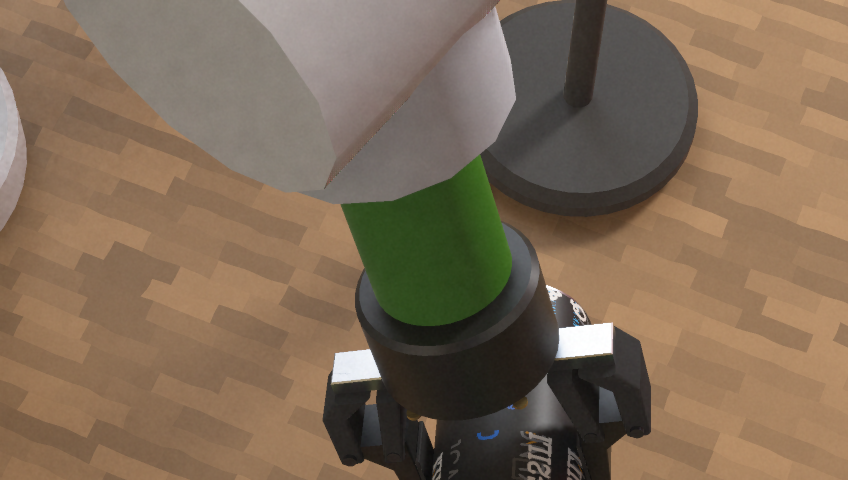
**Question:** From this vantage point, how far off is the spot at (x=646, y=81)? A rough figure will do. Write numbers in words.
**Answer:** One hundred three centimetres

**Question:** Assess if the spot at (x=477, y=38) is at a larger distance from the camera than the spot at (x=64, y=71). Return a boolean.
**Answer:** False

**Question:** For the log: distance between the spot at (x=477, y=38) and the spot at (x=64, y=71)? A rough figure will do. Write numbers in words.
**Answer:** Forty-seven centimetres

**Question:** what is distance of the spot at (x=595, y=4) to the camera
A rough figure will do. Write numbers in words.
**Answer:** Ninety-six centimetres

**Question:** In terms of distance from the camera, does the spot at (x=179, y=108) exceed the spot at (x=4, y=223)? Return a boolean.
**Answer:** False

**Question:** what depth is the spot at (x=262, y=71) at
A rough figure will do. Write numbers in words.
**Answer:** Fifty-six centimetres

